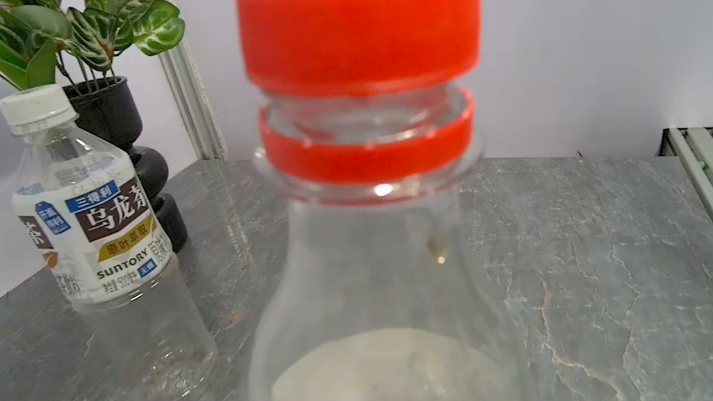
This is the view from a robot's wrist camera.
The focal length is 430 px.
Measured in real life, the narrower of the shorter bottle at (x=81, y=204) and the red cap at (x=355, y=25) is the red cap.
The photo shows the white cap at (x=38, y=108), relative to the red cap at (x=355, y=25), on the left.
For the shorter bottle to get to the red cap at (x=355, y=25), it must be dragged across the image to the right.
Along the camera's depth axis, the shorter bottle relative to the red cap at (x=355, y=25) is farther.
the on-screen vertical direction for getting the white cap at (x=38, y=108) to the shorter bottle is down
